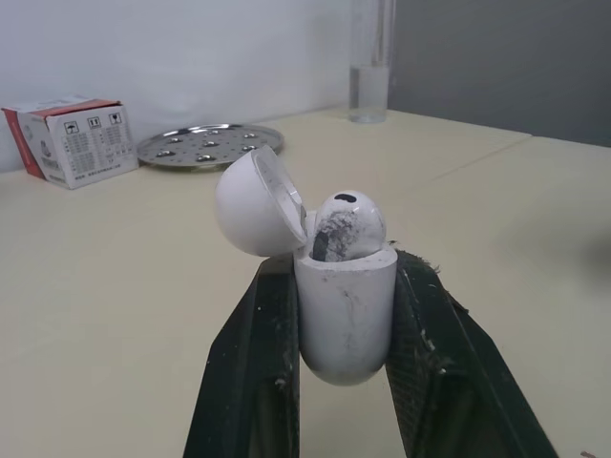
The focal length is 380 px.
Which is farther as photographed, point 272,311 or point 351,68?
point 351,68

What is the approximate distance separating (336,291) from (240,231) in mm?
23

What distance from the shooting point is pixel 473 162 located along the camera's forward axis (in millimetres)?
531

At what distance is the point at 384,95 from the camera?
725 mm

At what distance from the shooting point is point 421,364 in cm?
6.1

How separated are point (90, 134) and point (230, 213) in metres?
0.50

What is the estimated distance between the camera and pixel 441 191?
441 millimetres

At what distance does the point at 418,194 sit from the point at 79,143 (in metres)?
0.43

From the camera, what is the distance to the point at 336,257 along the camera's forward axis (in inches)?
2.82

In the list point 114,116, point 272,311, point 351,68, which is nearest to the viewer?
point 272,311

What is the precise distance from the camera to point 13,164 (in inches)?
21.49

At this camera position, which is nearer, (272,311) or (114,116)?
(272,311)

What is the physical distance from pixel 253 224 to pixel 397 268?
0.03 m

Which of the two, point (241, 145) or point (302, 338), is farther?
point (241, 145)

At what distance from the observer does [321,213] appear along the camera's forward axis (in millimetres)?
76

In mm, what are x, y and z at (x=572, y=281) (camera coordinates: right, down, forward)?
(204, 40, 278)

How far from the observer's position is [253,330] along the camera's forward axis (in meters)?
0.06

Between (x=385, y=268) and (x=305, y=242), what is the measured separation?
1.7 centimetres

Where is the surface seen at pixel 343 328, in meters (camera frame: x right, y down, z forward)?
(0.007, 0.019, 0.071)

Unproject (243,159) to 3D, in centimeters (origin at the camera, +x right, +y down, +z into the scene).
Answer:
(-1.2, -1.4, 7.6)

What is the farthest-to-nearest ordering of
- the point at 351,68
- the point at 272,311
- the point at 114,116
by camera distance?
the point at 351,68
the point at 114,116
the point at 272,311

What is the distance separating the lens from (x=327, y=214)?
0.07 m

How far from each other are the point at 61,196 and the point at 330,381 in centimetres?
50.6
